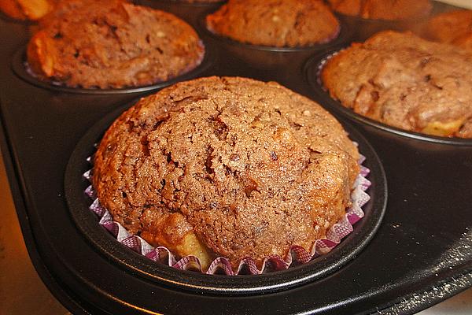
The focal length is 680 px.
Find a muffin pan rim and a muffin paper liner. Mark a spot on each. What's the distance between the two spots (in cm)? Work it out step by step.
Muffin pan rim: pixel (217, 281), depth ≈ 15.5 cm
Muffin paper liner: pixel (248, 261), depth ≈ 16.6 cm
Difference across the image ≈ 0.8 cm
Depth difference = 16.6 - 15.5 = 1.1 cm
Total distance = sqrt(difference across the image^2 + depth difference^2) = sqrt(0.8^2 + 1.1^2) = 1.4 cm
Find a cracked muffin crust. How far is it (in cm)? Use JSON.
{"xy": [225, 169], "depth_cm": 17.0}
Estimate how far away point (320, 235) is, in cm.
17.3
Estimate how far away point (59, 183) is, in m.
0.183
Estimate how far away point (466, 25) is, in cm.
22.1
